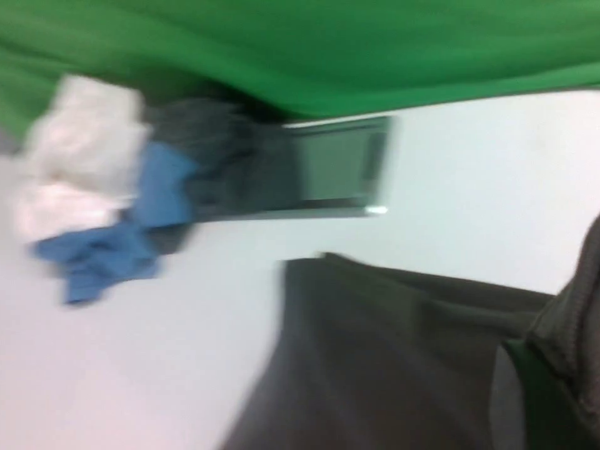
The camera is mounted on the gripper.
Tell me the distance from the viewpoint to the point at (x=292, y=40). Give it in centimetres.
Close to 54.6 centimeters.
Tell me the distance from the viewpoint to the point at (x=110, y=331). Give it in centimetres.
Close to 63.4 centimeters.
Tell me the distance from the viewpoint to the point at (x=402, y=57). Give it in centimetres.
Close to 52.0 centimeters.
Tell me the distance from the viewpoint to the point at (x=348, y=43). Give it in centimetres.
Close to 52.7 centimeters.
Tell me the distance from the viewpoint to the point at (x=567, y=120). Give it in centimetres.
Close to 46.3 centimeters.
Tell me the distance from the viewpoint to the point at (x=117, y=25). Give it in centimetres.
Close to 60.1 centimeters.
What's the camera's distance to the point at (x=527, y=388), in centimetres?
8.8 centimeters, roughly.
